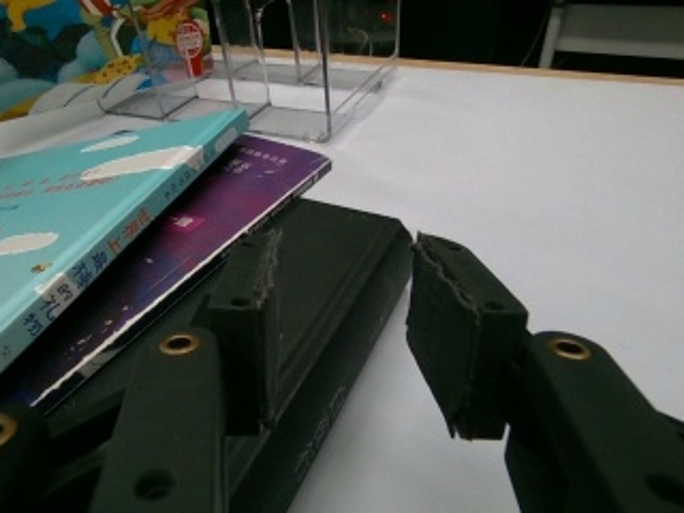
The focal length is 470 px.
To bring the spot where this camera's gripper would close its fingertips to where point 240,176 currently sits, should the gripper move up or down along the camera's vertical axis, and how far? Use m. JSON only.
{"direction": "up", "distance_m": 0.045}

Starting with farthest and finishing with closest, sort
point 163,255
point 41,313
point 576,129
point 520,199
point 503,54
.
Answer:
point 503,54, point 576,129, point 520,199, point 163,255, point 41,313

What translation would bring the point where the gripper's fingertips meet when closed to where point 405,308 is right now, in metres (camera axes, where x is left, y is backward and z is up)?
(-0.027, -0.099, -0.017)

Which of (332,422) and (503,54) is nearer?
(332,422)

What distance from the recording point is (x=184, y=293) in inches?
6.63

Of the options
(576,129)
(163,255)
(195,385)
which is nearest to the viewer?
(195,385)

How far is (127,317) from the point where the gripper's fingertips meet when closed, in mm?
85

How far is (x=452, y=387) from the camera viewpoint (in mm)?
83

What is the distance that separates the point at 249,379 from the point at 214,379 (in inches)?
0.57

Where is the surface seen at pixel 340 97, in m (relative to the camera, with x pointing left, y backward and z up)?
(0.002, -0.397, 0.136)

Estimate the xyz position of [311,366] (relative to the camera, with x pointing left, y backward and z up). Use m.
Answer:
(0.010, -0.145, -0.034)

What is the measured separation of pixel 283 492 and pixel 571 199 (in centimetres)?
22.2

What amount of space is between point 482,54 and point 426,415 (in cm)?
163.1

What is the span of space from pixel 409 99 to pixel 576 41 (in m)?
1.565

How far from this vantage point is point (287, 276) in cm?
17.6

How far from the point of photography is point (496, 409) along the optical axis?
0.080 meters

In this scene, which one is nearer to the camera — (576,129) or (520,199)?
(520,199)

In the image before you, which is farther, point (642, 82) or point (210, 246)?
point (642, 82)

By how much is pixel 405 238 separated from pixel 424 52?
5.482 ft

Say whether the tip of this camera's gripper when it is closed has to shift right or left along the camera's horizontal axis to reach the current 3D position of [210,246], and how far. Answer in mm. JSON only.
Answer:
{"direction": "left", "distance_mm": 52}

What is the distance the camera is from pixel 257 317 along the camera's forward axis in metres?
0.075

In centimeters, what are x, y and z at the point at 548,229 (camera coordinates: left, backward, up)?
(-10.7, -25.0, 1.4)

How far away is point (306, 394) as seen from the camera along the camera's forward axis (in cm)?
14.1

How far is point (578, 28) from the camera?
161.3 centimetres

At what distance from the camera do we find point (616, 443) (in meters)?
0.054

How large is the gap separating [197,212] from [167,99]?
9.53 inches

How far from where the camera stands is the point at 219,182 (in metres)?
0.217
